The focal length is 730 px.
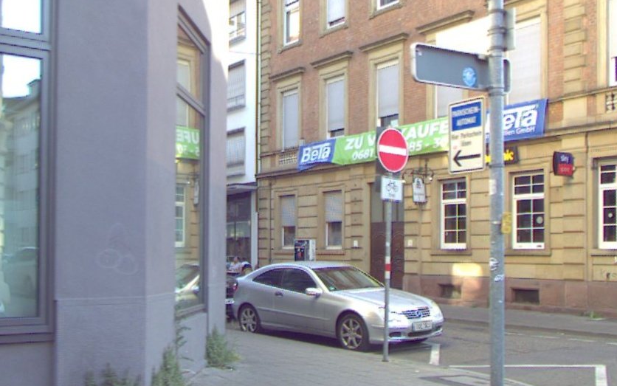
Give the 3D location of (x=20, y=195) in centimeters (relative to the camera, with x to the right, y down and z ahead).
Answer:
(-252, 1, 607)

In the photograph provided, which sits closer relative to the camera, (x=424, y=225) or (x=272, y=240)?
(x=424, y=225)

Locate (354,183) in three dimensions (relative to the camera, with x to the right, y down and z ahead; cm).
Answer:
(147, -29, 2509)

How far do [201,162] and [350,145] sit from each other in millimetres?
16687

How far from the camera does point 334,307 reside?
12.4m

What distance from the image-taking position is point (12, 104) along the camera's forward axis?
19.8ft

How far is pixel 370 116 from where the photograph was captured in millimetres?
24915

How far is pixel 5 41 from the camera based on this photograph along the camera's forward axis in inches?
225

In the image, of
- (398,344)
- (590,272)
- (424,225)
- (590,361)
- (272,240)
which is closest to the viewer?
(590,361)

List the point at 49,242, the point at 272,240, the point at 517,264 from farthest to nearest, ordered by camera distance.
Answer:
the point at 272,240
the point at 517,264
the point at 49,242

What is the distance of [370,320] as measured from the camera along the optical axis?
38.9ft

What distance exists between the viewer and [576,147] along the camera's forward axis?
19.2 m

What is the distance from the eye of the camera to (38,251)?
224 inches

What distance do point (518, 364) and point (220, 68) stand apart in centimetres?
558

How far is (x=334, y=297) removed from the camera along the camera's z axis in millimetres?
12402

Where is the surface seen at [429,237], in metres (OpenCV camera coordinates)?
(3.58, 1.31, 22.78)

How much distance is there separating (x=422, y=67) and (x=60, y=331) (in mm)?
4191

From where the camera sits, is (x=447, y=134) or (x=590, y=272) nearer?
(x=447, y=134)

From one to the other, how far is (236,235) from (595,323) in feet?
67.1

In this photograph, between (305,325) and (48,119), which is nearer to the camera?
(48,119)

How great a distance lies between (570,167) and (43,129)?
1592cm

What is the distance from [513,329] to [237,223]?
680 inches

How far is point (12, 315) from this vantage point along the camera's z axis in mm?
5499
